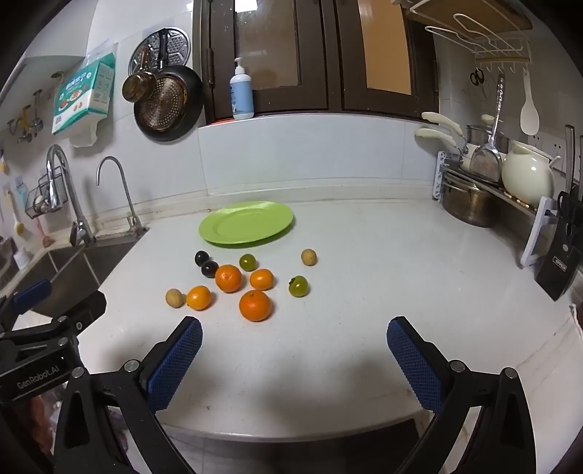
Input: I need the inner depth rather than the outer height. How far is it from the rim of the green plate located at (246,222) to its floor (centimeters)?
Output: 1.5
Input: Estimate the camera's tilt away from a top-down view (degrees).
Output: 61
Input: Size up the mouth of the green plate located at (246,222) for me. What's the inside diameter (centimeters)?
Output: 18.9
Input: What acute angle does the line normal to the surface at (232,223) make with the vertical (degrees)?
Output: 3
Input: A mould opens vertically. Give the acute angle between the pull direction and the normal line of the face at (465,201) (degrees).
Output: 86
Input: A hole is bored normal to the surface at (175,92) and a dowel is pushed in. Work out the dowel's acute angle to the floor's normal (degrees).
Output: 88
